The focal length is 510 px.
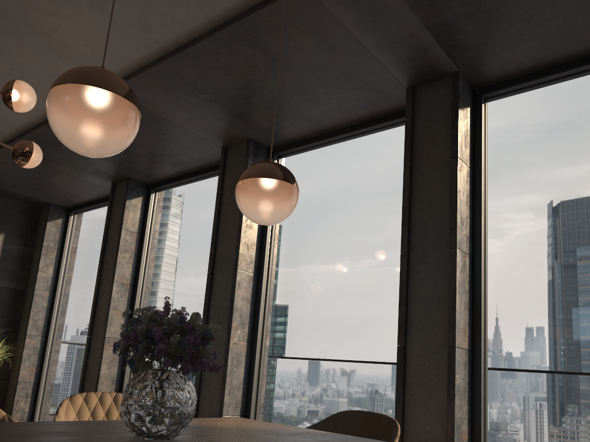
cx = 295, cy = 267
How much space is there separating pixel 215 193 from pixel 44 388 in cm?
368

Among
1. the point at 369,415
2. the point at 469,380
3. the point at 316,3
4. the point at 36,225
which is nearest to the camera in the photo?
the point at 369,415

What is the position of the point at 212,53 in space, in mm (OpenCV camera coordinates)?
(-547, -1417, 3368)

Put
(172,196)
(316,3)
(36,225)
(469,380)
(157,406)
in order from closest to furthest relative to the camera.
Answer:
1. (157,406)
2. (316,3)
3. (469,380)
4. (172,196)
5. (36,225)

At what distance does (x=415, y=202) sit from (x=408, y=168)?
0.82 ft

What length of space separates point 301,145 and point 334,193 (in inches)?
24.3

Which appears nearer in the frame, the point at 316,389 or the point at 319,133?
the point at 316,389

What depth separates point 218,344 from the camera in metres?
4.31

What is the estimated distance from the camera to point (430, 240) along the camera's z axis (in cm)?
326

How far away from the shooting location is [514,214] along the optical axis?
3221 millimetres

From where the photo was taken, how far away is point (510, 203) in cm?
325

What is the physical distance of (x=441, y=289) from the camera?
10.3 ft

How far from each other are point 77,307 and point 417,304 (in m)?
4.85

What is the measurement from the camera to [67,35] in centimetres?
338

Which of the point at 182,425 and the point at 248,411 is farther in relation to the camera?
the point at 248,411

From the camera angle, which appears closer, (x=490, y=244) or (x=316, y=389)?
(x=490, y=244)

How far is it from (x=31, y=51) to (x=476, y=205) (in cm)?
326

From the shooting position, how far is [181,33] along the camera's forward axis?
3265 millimetres

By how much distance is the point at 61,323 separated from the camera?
6690 mm

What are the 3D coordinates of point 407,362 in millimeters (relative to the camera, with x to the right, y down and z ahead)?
(705, 597, 3185)

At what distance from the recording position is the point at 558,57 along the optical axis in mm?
3138

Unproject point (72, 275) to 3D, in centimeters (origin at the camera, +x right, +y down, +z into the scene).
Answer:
(-296, 11, 677)

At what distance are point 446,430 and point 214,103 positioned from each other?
2.90 m
